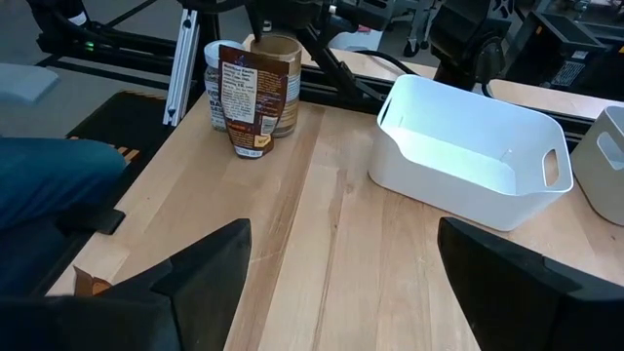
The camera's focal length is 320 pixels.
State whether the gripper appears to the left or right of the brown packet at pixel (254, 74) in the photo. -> right
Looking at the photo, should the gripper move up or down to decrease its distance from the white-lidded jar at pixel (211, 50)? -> up
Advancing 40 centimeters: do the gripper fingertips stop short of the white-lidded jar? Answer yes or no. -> no
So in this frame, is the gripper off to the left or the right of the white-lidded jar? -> right
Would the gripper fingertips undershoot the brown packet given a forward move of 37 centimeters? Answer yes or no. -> no
